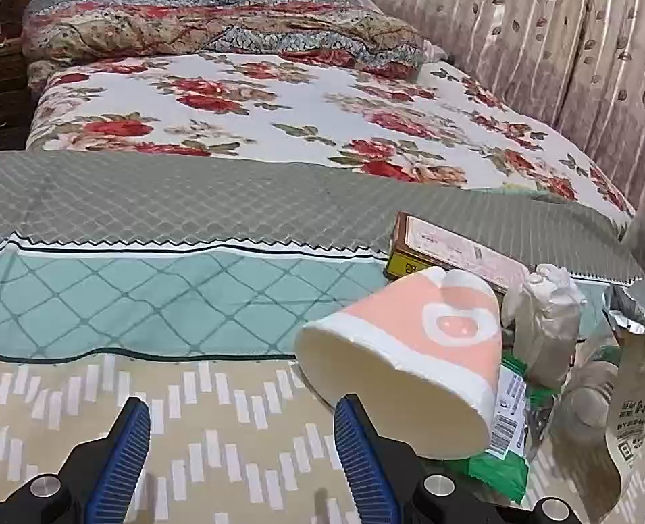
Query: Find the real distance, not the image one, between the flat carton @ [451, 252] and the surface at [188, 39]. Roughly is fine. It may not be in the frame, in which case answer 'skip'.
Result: Somewhere around 110cm.
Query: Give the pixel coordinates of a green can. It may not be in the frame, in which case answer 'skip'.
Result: skip
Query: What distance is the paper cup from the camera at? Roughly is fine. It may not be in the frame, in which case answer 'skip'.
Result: Around 15cm.
